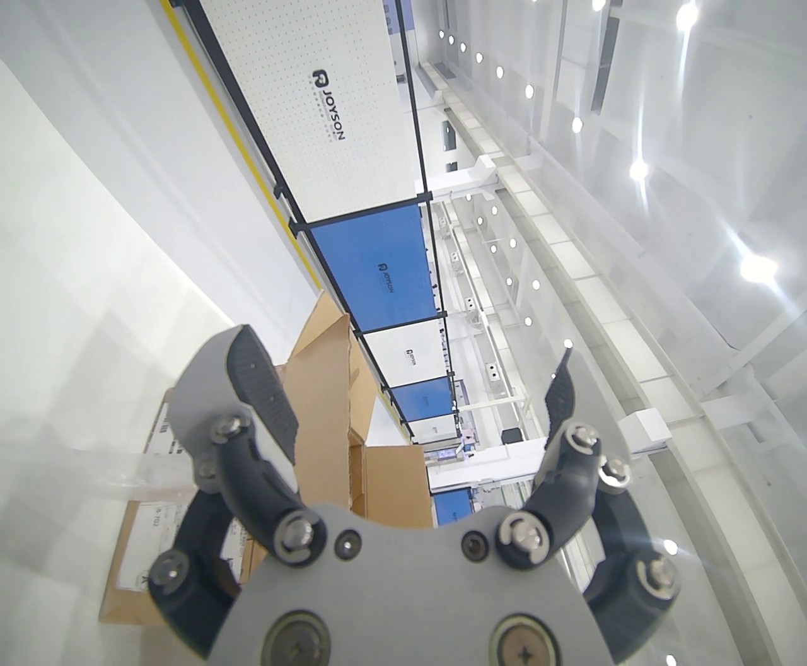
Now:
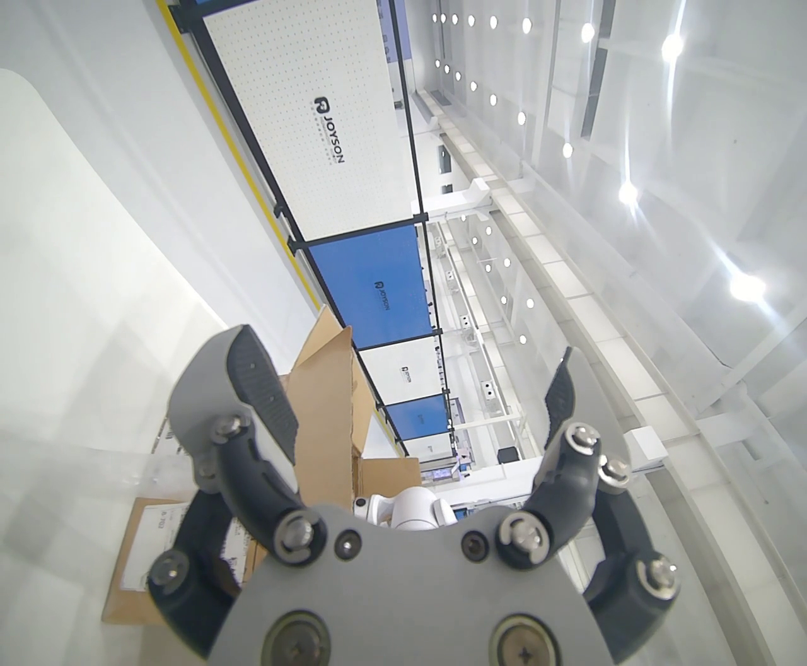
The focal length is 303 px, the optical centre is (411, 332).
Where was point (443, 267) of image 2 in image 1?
[448, 248]
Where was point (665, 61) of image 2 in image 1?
[679, 31]
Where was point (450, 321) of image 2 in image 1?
[455, 303]
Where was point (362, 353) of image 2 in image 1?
[366, 336]
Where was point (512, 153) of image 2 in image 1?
[520, 128]
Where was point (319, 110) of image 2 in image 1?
[317, 83]
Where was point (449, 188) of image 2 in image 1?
[453, 166]
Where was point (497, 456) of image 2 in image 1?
[501, 437]
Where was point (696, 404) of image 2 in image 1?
[701, 386]
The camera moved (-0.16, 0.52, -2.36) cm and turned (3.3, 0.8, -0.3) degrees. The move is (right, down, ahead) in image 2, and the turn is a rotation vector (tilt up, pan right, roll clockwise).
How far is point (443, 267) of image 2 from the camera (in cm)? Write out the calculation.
Match in image 1: (448, 248)
Lens distortion: small
Corrected for the turn = (448, 248) rotated by (-3.3, -0.8, 0.3) degrees = (444, 267)
Disparity in x = 444 - 443 = 1 px, too small to triangulate
Depth by eye ≈ 782.5 cm
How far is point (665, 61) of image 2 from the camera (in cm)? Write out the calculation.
Match in image 1: (679, 31)
Lens distortion: too large to triangulate
Depth by eye ≈ 336.4 cm
